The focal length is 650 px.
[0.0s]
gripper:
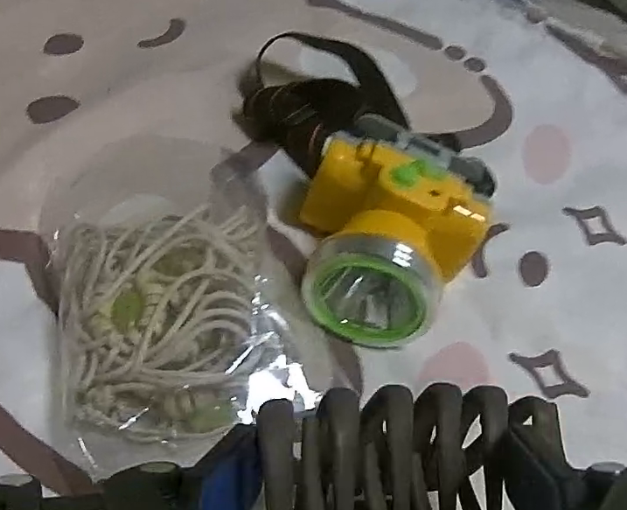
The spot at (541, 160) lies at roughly thirty-four centimetres from the camera.
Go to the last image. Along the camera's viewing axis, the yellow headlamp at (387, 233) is twenty-four centimetres out.
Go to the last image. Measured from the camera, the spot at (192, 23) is thirty-three centimetres away.
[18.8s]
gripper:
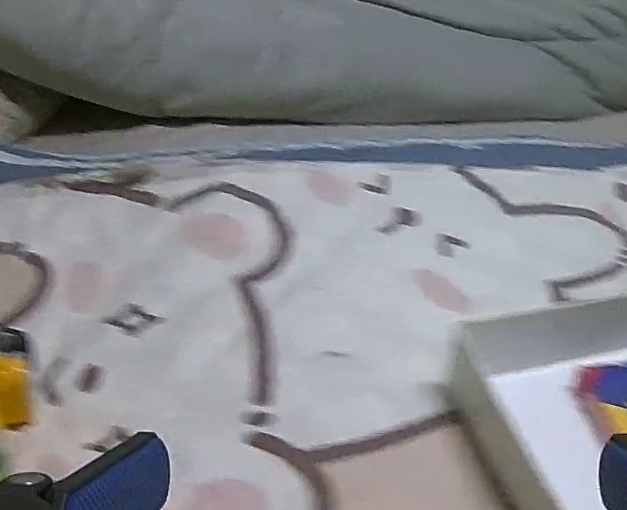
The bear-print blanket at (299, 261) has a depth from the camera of forty-seven centimetres.
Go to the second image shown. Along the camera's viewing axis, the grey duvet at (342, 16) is seventy-one centimetres out.
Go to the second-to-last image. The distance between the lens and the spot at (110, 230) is twenty-two centimetres.
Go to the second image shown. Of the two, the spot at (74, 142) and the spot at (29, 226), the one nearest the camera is the spot at (29, 226).
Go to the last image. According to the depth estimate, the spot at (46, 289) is forty-four centimetres from the camera.
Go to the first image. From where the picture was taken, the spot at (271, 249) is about twenty-six centimetres away.
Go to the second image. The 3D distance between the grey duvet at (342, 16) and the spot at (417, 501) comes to fifty-six centimetres.
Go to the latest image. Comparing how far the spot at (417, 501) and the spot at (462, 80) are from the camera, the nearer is the spot at (417, 501).
